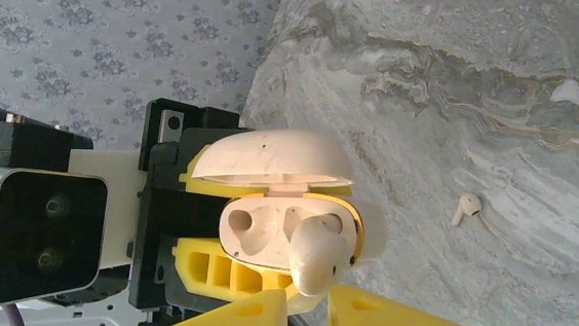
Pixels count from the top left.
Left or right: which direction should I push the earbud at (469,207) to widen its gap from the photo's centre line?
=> Right.
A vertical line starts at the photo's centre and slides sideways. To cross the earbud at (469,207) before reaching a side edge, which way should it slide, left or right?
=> Right.
